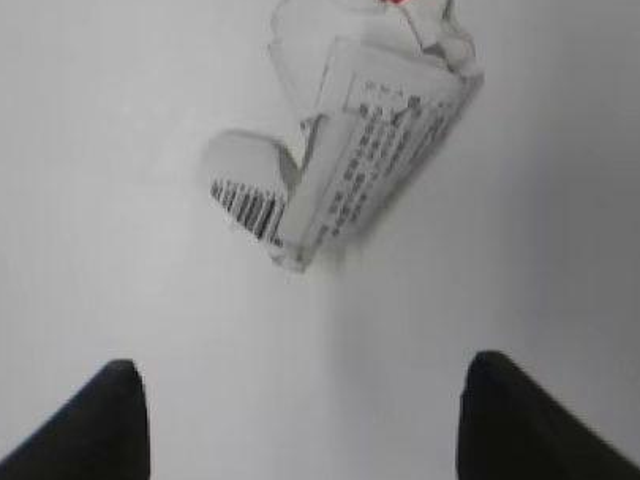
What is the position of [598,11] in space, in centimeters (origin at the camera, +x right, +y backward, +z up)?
(7.1, -20.1, 5.8)

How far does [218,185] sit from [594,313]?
4.33 inches

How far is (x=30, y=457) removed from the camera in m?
0.09

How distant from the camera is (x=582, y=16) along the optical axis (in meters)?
0.20

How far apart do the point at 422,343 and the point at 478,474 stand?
11.1 cm

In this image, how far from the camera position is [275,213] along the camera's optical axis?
21.1cm

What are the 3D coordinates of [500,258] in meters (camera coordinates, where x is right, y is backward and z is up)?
(0.050, -0.214, -0.005)

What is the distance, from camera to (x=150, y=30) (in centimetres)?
20.5

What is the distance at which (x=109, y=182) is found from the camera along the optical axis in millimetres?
214

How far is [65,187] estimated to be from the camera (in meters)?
0.21

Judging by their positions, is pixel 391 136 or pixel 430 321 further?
pixel 430 321

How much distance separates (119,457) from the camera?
0.10 m

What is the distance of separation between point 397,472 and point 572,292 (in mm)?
73

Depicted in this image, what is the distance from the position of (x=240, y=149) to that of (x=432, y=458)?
106 mm

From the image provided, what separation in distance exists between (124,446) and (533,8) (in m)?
0.15

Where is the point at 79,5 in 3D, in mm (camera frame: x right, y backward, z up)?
(-63, -205, 61)

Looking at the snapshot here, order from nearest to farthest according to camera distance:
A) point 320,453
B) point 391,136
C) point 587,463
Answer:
1. point 587,463
2. point 391,136
3. point 320,453

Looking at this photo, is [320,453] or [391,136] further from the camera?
[320,453]

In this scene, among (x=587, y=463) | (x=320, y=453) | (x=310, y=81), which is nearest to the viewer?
(x=587, y=463)

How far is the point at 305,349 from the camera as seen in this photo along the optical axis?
0.727 feet

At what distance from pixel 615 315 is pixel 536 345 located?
23 millimetres

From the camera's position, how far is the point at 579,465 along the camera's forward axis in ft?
0.28

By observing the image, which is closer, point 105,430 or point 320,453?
point 105,430
